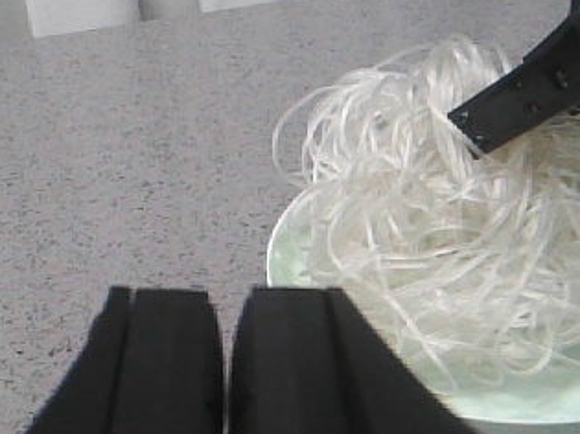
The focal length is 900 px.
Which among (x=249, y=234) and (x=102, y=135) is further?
(x=102, y=135)

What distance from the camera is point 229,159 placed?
0.490 m

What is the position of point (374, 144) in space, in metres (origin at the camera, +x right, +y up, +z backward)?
(0.033, 0.028, -0.350)

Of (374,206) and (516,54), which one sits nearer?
(374,206)

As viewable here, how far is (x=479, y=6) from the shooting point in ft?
2.096

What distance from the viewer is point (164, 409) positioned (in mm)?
88

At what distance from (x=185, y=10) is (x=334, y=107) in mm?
369

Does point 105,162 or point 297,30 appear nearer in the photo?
point 105,162

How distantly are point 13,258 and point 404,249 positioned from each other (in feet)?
0.646

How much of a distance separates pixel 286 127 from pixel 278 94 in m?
0.045

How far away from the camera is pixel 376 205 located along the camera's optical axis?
34.3 cm

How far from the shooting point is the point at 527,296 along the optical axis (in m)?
0.321

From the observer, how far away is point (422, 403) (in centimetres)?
8.7

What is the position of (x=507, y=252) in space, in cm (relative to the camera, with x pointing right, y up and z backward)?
(7.6, -1.2, -32.7)

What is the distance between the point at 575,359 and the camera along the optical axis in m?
0.334

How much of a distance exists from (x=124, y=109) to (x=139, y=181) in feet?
0.305

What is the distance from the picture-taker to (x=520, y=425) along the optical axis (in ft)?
0.972

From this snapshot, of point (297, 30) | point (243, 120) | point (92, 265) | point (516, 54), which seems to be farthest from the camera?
point (297, 30)

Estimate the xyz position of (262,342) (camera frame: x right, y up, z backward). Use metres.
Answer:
(-0.003, -0.014, -0.103)

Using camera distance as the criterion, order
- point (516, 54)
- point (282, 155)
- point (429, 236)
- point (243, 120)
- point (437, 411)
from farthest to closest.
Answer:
point (516, 54)
point (243, 120)
point (282, 155)
point (429, 236)
point (437, 411)

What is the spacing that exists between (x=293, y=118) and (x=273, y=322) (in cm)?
42.0

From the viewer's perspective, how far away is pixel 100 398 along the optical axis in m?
0.089

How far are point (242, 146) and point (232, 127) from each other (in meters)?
0.024
